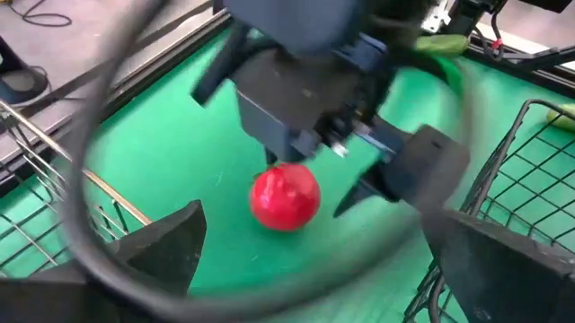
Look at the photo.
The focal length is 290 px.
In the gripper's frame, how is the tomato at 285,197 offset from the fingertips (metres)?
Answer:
left 0.015 m, down 0.061 m, forward 0.137 m
